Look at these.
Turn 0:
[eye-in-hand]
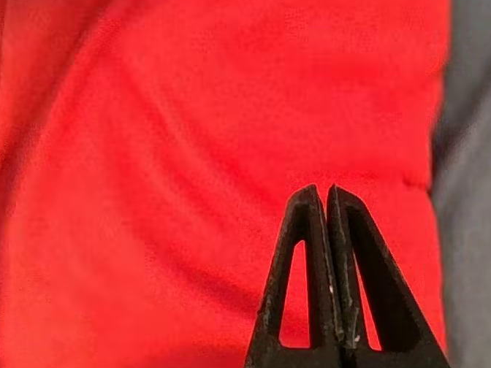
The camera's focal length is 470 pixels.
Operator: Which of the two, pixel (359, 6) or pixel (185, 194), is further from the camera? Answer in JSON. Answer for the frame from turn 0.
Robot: {"value": "pixel (185, 194)"}
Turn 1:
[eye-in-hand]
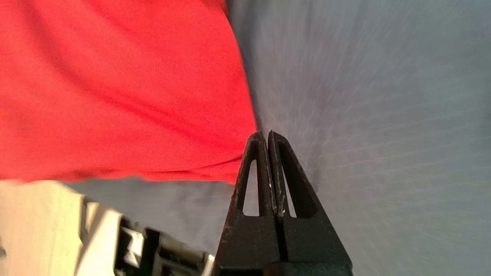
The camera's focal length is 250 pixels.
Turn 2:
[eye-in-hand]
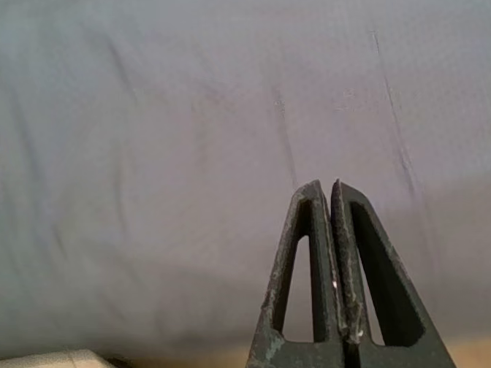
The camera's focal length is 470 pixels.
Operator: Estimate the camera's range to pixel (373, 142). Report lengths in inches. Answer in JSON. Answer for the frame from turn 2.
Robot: {"value_in": 11.5}
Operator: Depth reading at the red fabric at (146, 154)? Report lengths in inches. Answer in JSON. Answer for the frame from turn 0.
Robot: {"value_in": 7.0}
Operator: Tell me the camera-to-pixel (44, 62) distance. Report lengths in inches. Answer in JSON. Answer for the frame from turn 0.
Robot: {"value_in": 7.4}
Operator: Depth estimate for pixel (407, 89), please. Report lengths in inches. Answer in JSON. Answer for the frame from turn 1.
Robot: {"value_in": 6.6}
